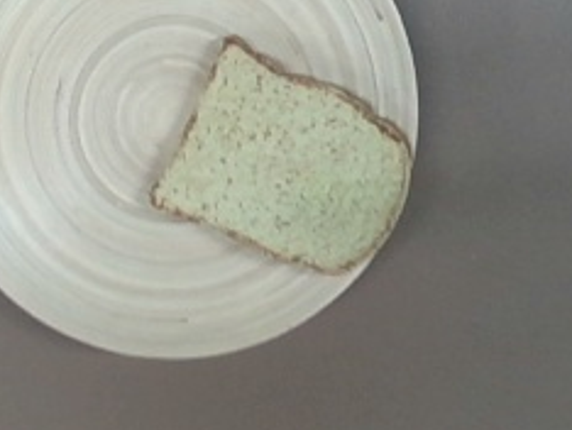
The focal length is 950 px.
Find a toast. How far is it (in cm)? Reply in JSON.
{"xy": [287, 160], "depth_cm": 59.5}
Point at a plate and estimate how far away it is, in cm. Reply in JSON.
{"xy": [57, 145], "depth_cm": 60.9}
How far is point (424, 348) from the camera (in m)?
0.661
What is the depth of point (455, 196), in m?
0.645
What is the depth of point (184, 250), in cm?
62.6
